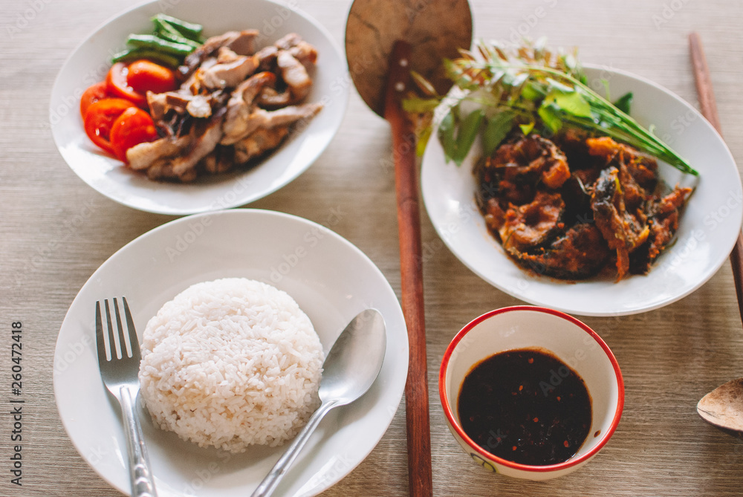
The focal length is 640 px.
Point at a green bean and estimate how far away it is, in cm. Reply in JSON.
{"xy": [147, 56], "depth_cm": 50.1}
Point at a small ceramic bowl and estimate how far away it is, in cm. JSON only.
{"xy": [545, 339], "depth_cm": 37.5}
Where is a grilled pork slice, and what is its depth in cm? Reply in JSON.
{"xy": [262, 119], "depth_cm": 46.6}
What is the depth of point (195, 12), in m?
0.52
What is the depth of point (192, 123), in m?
0.47
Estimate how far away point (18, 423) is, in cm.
39.5
